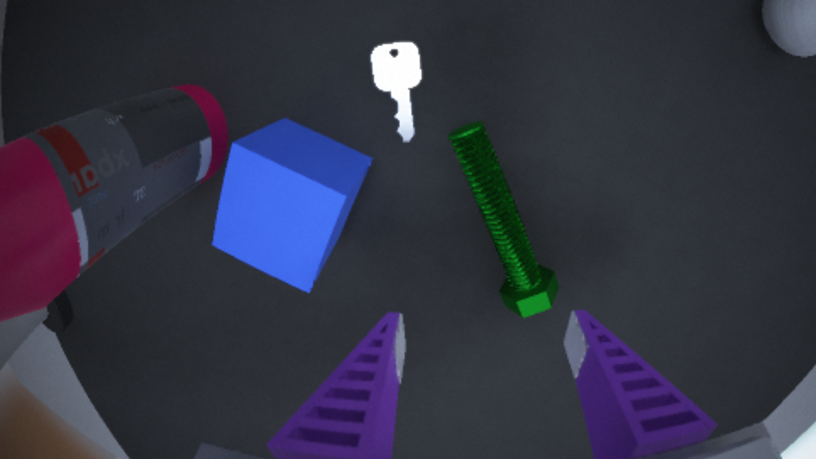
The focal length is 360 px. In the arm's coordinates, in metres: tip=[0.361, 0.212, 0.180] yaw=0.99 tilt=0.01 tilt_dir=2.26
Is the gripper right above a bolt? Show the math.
Bolt: pixel (503, 224)
Where the gripper would land: (472, 212)
Offset right in the picture ≈ 0.012 m
Offset up in the picture ≈ 0.003 m
Picture right, in the arm's axes = (cos(yaw), sin(yaw)) = (cos(0.99), sin(0.99)) = (0.549, 0.836)
Picture up, in the arm's axes = (-sin(yaw), cos(yaw)) = (-0.836, 0.549)
Move = offset right × picture right + offset up × picture up = 0.012 × (0.549, 0.836) + 0.003 × (-0.836, 0.549) = (0.004, 0.012) m
Target = tip + move = (0.361, 0.212) + (0.004, 0.012) = (0.365, 0.224) m
Distance to move = √(0.004² + 0.012²) = 0.013 m
Lined up (within 0.02 m)? 0.013 < 0.02, so yes
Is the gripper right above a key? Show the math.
Key: pixel (398, 78)
Where the gripper would land: (472, 212)
Offset right in the picture ≈ -0.031 m
Offset up in the picture ≈ 0.062 m
Picture right, in the arm's axes = (cos(yaw), sin(yaw)) = (cos(0.99), sin(0.99)) = (0.549, 0.836)
Picture up, in the arm's axes = (-sin(yaw), cos(yaw)) = (-0.836, 0.549)
Move = offset right × picture right + offset up × picture up = -0.031 × (0.549, 0.836) + 0.062 × (-0.836, 0.549) = (-0.069, 0.008) m
Target = tip + move = (0.361, 0.212) + (-0.069, 0.008) = (0.292, 0.220) m
Distance to move = √((-0.069)² + 0.008²) = 0.069 m
Lined up (within 0.02 m)? 0.069 ≥ 0.02, so no
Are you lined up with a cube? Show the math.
Cube: pixel (286, 200)
Where the gripper would land: (472, 212)
Offset right in the picture ≈ -0.067 m
Offset up in the picture ≈ 0.025 m
Picture right, in the arm's axes = (cos(yaw), sin(yaw)) = (cos(0.99), sin(0.99)) = (0.549, 0.836)
Picture up, in the arm's axes = (-sin(yaw), cos(yaw)) = (-0.836, 0.549)
Move = offset right × picture right + offset up × picture up = -0.067 × (0.549, 0.836) + 0.025 × (-0.836, 0.549) = (-0.058, -0.042) m
Target = tip + move = (0.361, 0.212) + (-0.058, -0.042) = (0.303, 0.170) m
Distance to move = √((-0.058)² + (-0.042)²) = 0.072 m
Lined up (within 0.02 m)? 0.072 ≥ 0.02, so no
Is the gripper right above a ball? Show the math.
Ball: pixel (791, 22)
Where the gripper would land: (472, 212)
Offset right in the picture ≈ 0.144 m
Offset up in the picture ≈ 0.112 m
Picture right, in the arm's axes = (cos(yaw), sin(yaw)) = (cos(0.99), sin(0.99)) = (0.549, 0.836)
Picture up, in the arm's axes = (-sin(yaw), cos(yaw)) = (-0.836, 0.549)
Move = offset right × picture right + offset up × picture up = 0.144 × (0.549, 0.836) + 0.112 × (-0.836, 0.549) = (-0.015, 0.182) m
Target = tip + move = (0.361, 0.212) + (-0.015, 0.182) = (0.346, 0.394) m
Distance to move = √((-0.015)² + 0.182²) = 0.183 m
Lined up (within 0.02 m)? 0.183 ≥ 0.02, so no
